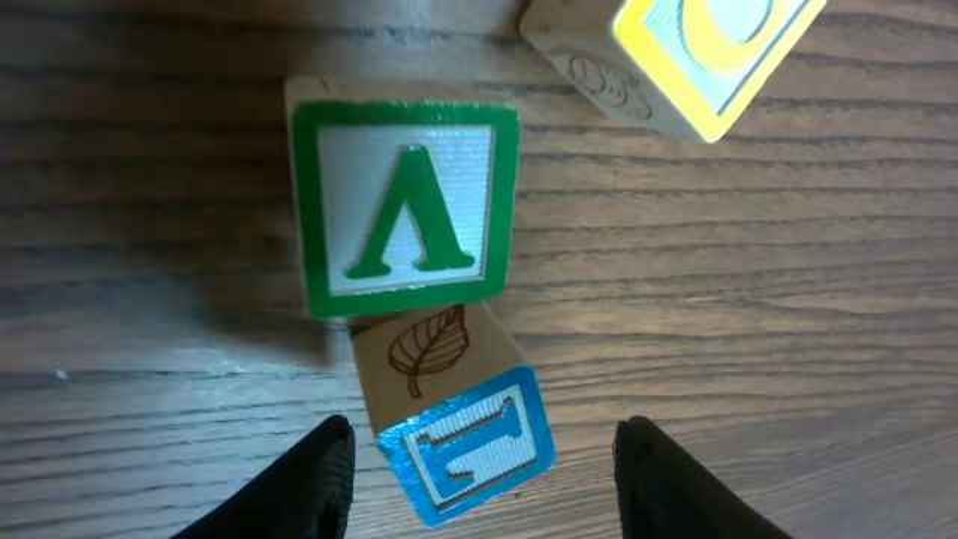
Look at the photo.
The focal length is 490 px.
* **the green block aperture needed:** 2.9cm
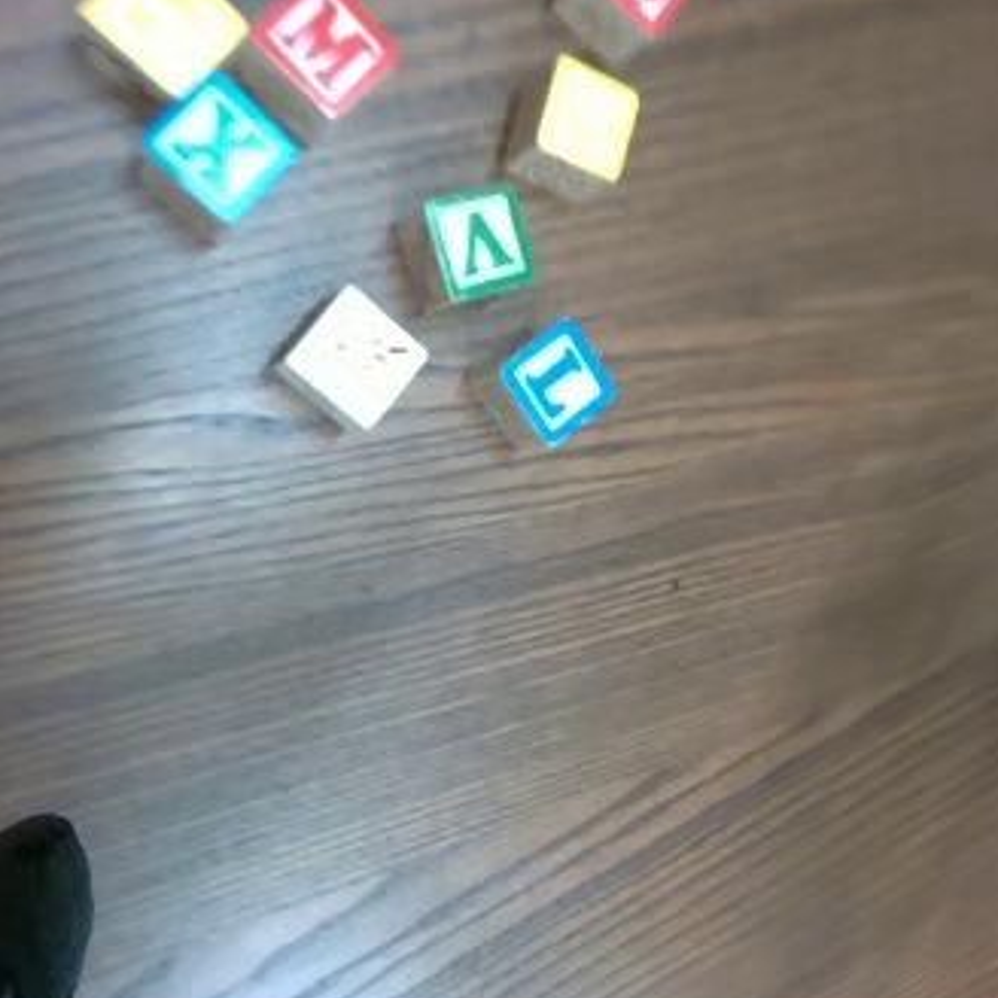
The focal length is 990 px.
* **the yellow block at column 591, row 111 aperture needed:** 2.9cm
